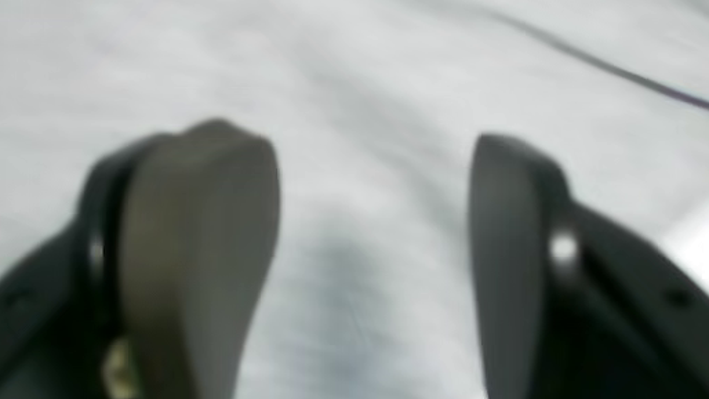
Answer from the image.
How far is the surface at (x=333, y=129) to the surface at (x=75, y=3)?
58 millimetres
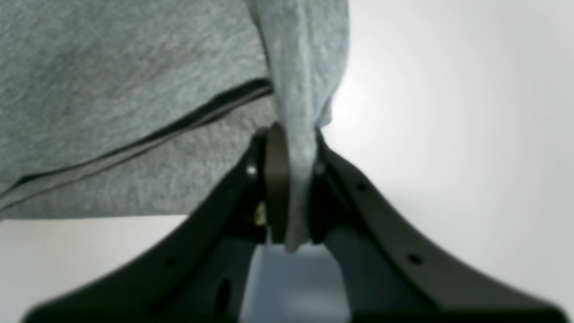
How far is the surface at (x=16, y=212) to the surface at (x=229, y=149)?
113 millimetres
